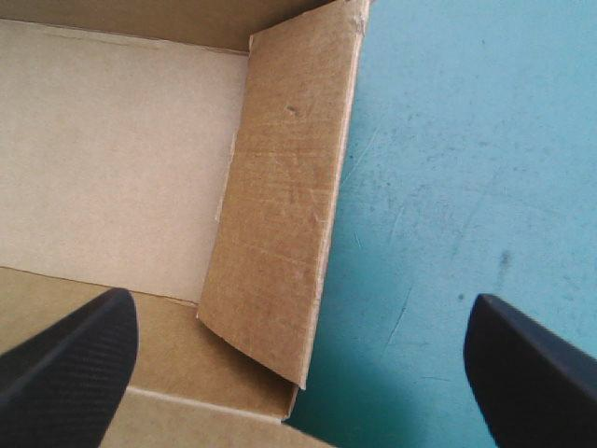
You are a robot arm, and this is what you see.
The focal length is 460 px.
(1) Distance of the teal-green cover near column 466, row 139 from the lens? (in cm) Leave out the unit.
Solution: 30.6
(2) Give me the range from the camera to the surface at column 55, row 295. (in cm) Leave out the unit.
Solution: 28.4
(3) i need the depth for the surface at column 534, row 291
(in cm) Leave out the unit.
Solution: 29.6
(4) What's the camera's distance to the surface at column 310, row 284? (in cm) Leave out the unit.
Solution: 19.4
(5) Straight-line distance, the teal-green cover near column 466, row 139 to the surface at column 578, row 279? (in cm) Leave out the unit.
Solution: 11.3
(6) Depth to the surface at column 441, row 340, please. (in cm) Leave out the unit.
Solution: 29.8
